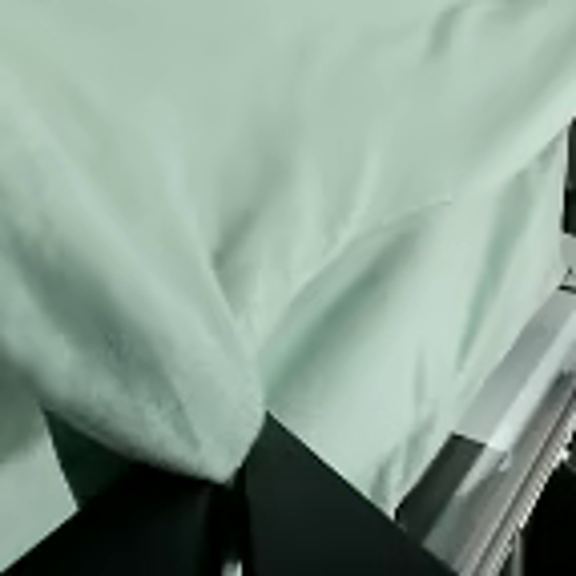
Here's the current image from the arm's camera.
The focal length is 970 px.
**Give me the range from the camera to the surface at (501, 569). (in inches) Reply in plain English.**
About 31 inches from the camera.

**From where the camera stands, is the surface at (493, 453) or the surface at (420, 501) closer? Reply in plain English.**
The surface at (420, 501) sits closer.

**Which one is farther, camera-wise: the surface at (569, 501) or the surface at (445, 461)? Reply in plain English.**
I'd go with the surface at (569, 501).

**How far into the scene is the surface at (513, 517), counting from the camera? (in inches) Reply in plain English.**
32 inches from the camera.

